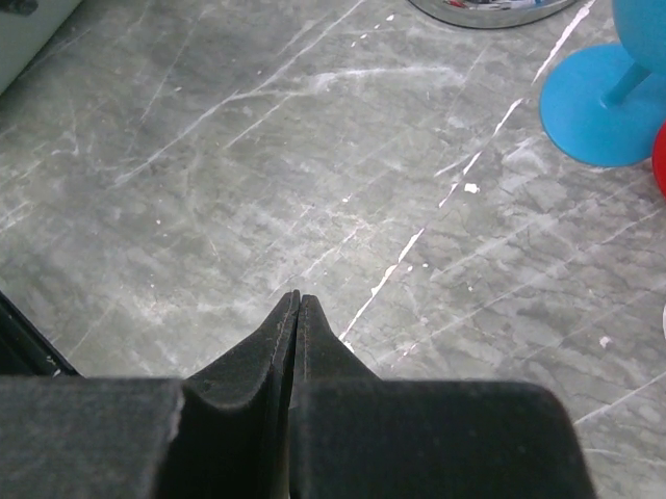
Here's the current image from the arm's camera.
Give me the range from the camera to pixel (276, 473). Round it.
0.06 m
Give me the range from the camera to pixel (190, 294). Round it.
0.30 m
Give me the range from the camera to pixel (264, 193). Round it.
0.30 m
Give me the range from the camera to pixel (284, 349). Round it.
0.09 m
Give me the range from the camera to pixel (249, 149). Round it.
0.31 m
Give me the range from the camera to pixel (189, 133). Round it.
0.32 m
